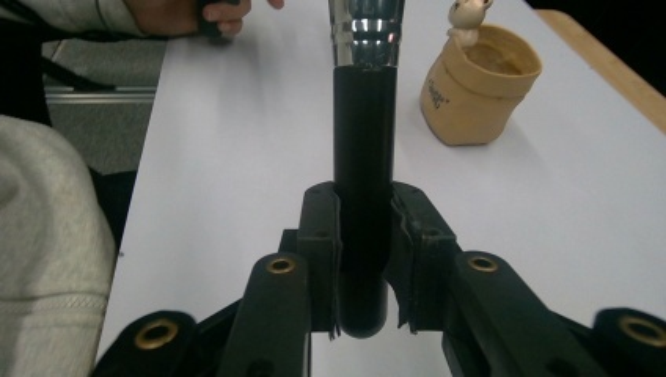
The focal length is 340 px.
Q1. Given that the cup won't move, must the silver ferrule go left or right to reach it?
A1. right

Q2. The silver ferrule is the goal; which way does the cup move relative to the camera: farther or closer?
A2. closer

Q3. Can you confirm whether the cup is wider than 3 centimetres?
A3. yes

